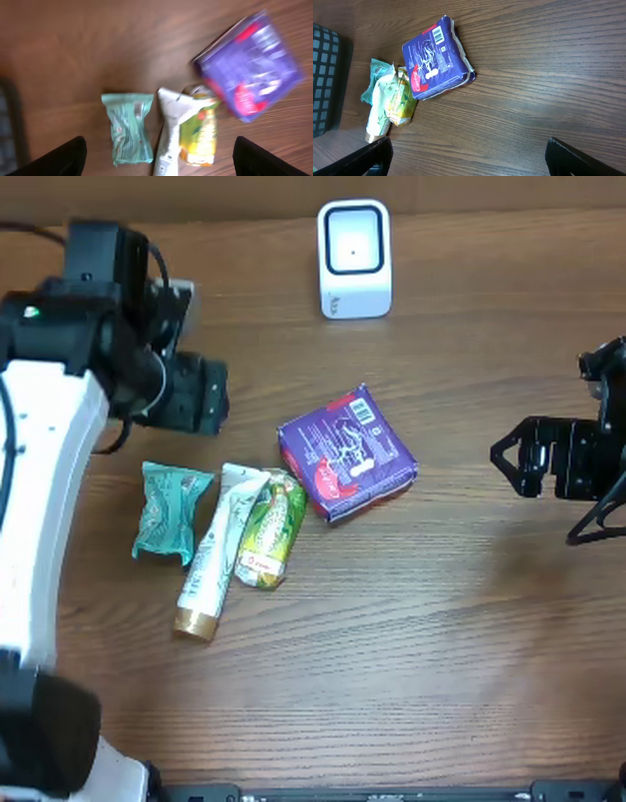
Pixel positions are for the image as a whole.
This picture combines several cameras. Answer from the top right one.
Input: How much left-right adjustment before the fingers are lined up with the barcode at (439, 36) (m)? Reply in plain English.
Output: 0.054 m to the left to line up with the barcode at (439, 36).
Input: Vertically, in the gripper's view, how far is the barcode at (439, 36) from the jaws' center line (m)? Reply in plain English.
Output: 0.036 m up in the wrist view.
Input: From the fingertips, how far forward (along the gripper axis) is the barcode at (439, 36) (m)? Reply in plain English.
Output: Something like 0.232 m.
